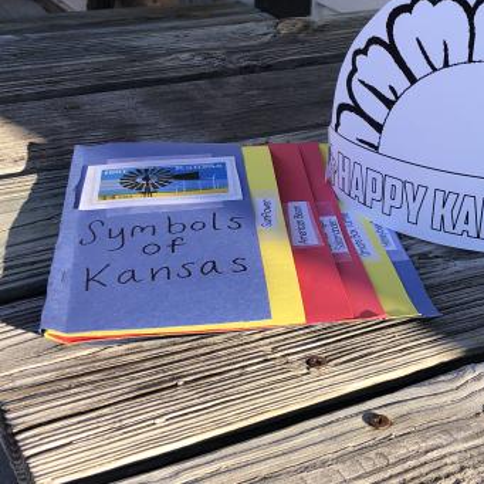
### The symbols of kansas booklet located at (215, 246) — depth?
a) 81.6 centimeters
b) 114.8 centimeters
a

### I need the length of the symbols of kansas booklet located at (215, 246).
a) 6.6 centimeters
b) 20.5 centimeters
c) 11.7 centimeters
b

